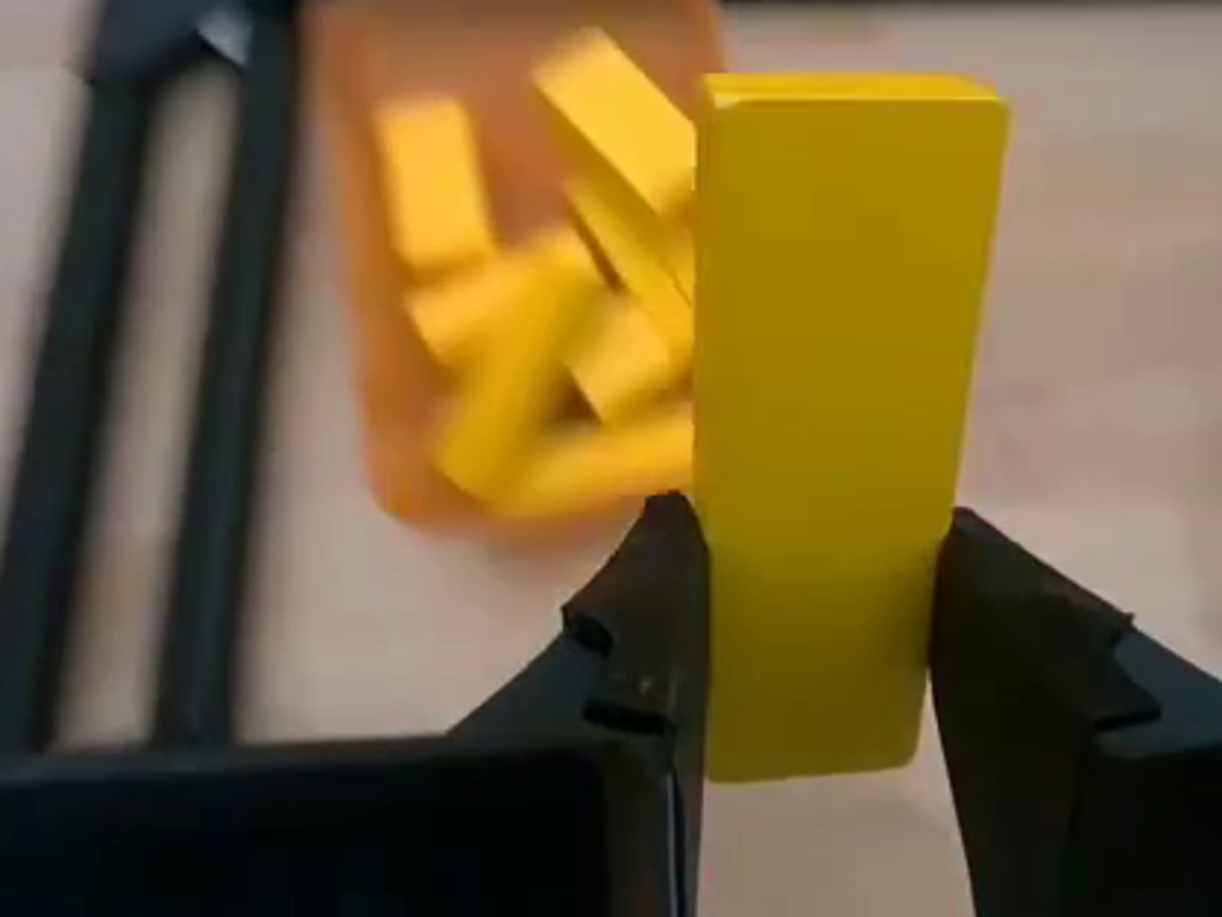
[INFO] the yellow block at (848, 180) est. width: 0.025 m
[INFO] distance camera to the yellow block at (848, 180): 0.080 m
